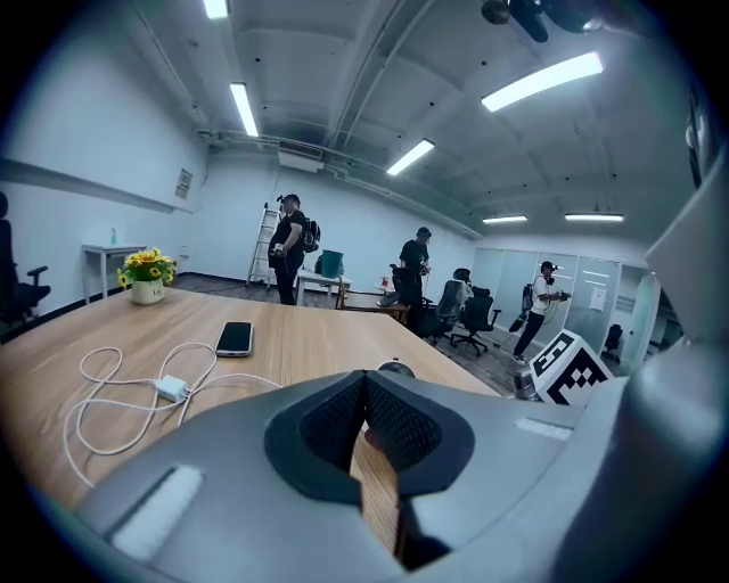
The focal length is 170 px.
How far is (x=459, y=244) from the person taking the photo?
5.29 m

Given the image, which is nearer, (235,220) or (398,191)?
(235,220)

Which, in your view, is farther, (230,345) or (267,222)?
(267,222)

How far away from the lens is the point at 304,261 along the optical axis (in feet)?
12.68

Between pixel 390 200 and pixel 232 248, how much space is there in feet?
13.22

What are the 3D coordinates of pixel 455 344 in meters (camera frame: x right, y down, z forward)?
(1.495, 0.921, 2.551)

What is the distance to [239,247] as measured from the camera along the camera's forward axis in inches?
130.19

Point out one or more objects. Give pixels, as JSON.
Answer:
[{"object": "flower pot", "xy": [144, 295]}]

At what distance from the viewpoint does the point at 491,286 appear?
4662 mm

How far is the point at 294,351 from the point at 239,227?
412.0 cm

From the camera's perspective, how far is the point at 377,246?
4354mm

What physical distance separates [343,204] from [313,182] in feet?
2.88

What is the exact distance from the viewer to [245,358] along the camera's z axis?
0.31 meters

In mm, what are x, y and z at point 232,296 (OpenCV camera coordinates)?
(-2258, 145, 2564)

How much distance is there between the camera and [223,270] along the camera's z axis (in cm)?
325.0

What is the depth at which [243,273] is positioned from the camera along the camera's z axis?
3427mm

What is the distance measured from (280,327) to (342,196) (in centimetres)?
413.1

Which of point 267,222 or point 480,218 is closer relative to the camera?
point 267,222
